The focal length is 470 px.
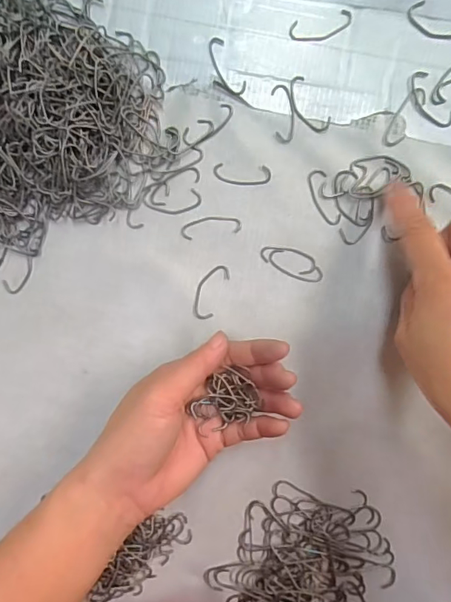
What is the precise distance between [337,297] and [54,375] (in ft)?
0.657

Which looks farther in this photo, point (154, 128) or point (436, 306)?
point (154, 128)

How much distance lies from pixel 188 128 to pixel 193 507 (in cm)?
25.7

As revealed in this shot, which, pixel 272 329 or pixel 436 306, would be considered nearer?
pixel 436 306

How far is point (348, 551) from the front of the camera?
318mm

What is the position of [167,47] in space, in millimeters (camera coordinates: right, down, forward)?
(-38, -165, 302)

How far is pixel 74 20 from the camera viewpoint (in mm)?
300

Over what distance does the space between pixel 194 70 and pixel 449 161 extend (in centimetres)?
17.3

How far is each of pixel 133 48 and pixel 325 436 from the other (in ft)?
0.934

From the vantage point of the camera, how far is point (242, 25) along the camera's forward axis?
0.295 metres

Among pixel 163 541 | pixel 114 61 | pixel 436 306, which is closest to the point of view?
pixel 436 306

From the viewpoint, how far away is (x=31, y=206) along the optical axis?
1.024ft

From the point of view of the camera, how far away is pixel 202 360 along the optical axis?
10.73 inches

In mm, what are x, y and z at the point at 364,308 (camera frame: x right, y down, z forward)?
(91, 5, 304)

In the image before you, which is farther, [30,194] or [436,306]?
[30,194]

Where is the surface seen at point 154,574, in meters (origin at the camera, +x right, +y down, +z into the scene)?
(-0.050, 0.193, 0.328)

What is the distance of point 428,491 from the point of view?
0.311 m

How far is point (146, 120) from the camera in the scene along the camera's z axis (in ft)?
0.996

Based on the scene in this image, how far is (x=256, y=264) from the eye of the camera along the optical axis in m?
0.309

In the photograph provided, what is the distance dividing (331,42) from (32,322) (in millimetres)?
270

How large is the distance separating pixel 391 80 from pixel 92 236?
217 millimetres

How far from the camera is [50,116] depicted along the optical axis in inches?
11.61

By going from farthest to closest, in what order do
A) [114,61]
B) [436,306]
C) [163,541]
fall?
[163,541], [114,61], [436,306]
